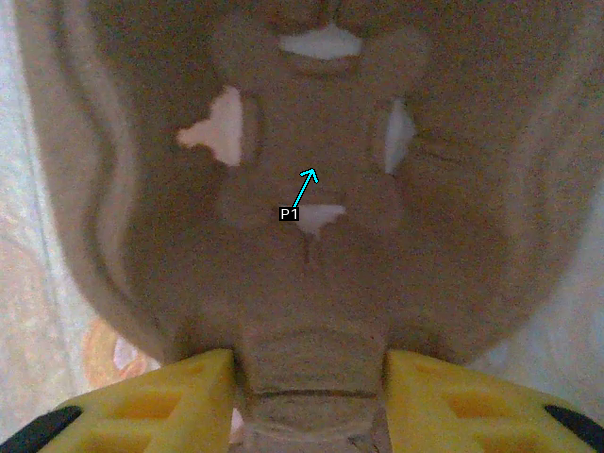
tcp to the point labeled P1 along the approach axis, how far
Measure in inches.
1.1 inches
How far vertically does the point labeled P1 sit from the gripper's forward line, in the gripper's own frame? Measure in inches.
Up: 1.7 inches
